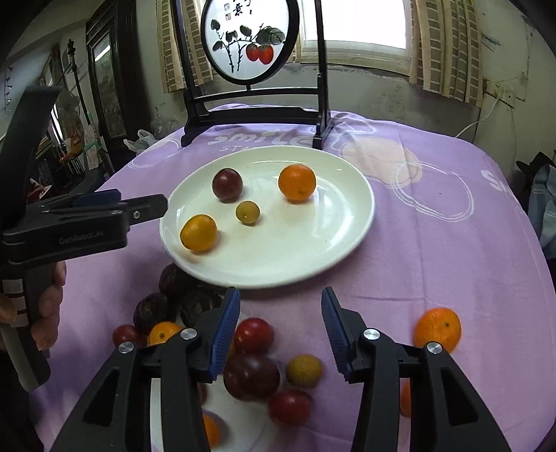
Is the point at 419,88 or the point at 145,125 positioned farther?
the point at 145,125

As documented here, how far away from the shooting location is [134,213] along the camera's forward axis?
4.97 inches

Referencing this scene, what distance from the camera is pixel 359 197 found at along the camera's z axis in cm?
24.6

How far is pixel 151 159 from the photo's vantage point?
45.2 cm

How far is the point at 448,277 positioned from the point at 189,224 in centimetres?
27.6

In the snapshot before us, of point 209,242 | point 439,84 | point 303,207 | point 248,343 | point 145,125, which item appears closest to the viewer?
point 248,343

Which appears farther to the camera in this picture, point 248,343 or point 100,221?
point 248,343

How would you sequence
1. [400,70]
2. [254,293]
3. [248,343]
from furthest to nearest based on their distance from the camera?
[400,70]
[254,293]
[248,343]

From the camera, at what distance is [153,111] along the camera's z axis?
1.284m

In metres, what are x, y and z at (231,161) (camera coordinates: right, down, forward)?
(-0.074, -0.103, 0.336)

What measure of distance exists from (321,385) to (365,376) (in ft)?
0.316

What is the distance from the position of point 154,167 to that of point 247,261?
34.8 cm

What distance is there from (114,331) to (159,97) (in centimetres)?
160.8

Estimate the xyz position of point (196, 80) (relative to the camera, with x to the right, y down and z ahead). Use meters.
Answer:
(-0.439, -0.789, 0.938)

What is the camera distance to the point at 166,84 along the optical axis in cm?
91.3

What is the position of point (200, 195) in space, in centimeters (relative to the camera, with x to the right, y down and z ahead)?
(-11.3, -4.5, 30.3)

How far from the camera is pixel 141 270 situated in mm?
228

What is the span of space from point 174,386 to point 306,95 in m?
1.139

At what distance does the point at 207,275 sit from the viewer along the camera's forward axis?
0.572 feet

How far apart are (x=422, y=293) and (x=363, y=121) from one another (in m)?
0.436

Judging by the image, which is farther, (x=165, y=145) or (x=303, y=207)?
(x=165, y=145)

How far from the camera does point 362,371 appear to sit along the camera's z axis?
6.0cm

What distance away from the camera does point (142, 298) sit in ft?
0.653
